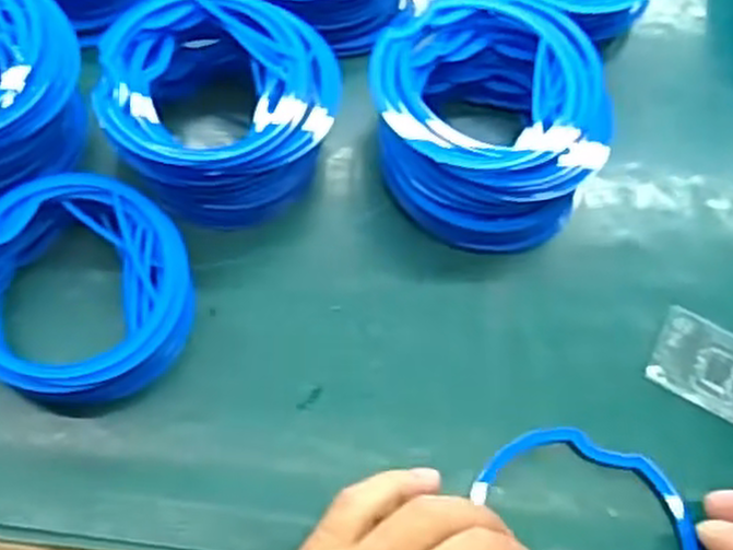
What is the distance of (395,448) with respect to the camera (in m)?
0.38

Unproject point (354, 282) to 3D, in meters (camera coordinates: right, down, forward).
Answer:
(-0.007, 0.003, 0.401)

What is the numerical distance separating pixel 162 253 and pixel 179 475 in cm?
9.6

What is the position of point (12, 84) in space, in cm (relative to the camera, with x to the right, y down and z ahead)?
(-16.0, -8.6, 36.0)

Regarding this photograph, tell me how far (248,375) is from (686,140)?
0.26m

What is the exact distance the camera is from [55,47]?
0.37 metres

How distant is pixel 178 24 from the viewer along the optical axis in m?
0.39

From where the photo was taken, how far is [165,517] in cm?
34.7

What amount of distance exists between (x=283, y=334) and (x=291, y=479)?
65 millimetres

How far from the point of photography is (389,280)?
40.6cm

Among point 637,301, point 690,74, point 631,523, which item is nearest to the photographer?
point 631,523

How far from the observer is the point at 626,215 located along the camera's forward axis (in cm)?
43.3

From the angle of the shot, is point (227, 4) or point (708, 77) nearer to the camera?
point (227, 4)

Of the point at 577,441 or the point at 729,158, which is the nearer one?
the point at 577,441

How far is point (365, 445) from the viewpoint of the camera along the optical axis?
0.37 metres

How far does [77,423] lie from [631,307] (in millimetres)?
263

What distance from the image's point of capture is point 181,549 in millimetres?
345

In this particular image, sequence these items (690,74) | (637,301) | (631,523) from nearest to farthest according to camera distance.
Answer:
(631,523) → (637,301) → (690,74)

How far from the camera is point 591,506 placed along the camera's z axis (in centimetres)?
37.7

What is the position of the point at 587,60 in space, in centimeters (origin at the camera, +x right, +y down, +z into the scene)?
(10.2, -10.1, 40.4)

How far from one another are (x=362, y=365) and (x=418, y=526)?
0.286 feet

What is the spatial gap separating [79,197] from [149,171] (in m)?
0.03

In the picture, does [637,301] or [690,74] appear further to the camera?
[690,74]
